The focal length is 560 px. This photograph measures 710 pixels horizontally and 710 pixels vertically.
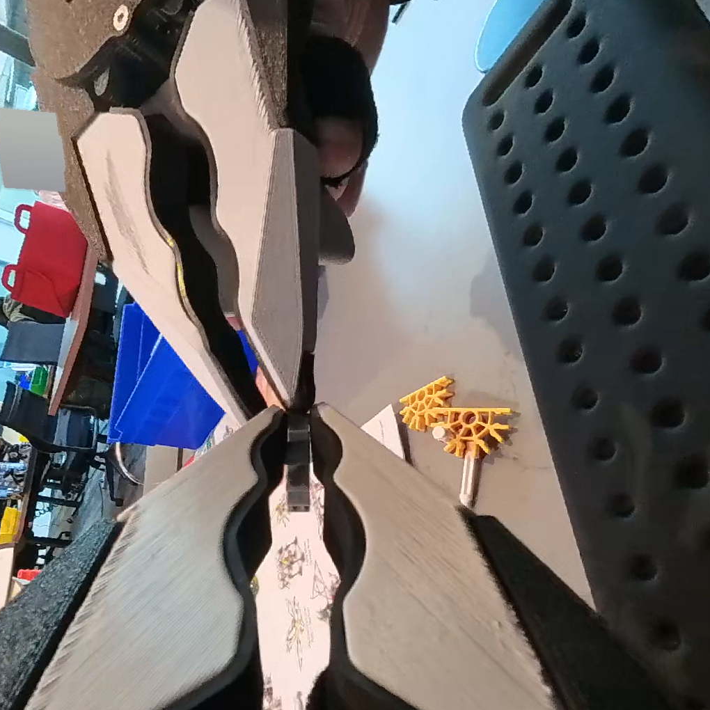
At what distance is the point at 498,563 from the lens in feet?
0.27

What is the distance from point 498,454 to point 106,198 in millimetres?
196

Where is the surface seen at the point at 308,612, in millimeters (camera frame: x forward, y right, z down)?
(329, -30, 166)

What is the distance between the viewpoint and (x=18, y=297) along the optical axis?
2.53 m

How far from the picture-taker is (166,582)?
0.245 ft

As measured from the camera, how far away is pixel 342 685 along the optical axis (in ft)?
0.21

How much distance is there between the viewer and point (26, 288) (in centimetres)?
252.6

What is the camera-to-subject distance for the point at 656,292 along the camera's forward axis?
21.2 centimetres

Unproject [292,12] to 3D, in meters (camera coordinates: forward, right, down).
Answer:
(0.147, -0.016, -0.074)

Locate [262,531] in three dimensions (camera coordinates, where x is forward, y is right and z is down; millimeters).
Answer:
(98, -17, 33)

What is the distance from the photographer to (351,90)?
169 mm

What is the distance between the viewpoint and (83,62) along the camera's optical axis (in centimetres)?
17.2

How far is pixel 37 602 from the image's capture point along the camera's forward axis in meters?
0.07
